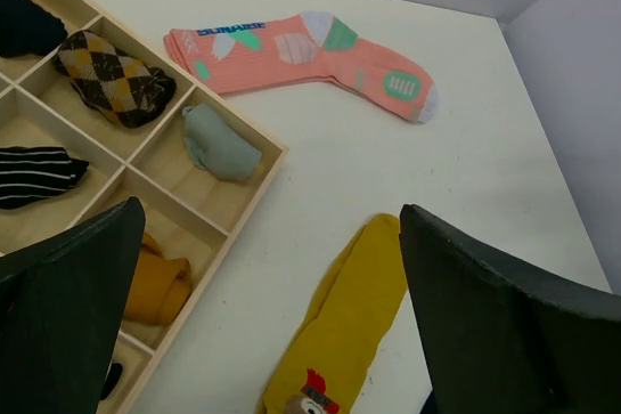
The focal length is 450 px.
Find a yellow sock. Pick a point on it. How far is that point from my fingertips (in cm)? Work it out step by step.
Where the fingertips would meet: at (270, 212), depth ≈ 14.9 cm
Yellow sock: at (313, 389), depth ≈ 40.6 cm
Ahead = object depth - fingertip depth = 40.6 - 14.9 = 25.7 cm
Right of the fingertips ≈ 3.0 cm
Down from the fingertips ≈ 19.3 cm
Distance = sqrt(ahead^2 + right^2 + down^2) = sqrt(25.7^2 + 3.0^2 + 19.3^2) = 32.3 cm
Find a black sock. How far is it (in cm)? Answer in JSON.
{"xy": [17, 25], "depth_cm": 39.0}
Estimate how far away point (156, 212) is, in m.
0.413
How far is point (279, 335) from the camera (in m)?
0.424
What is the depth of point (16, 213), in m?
0.361
